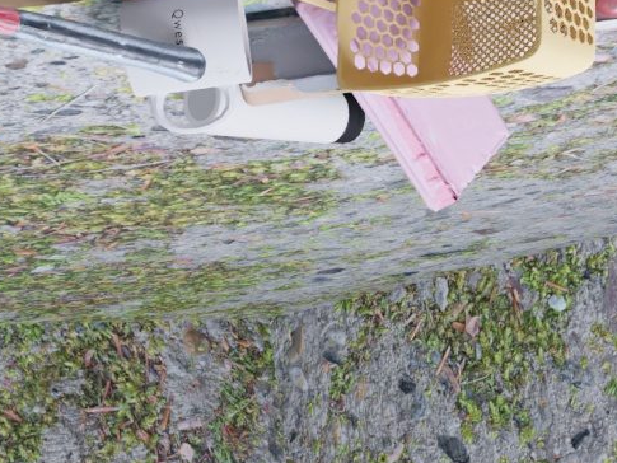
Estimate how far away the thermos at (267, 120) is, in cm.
127.4
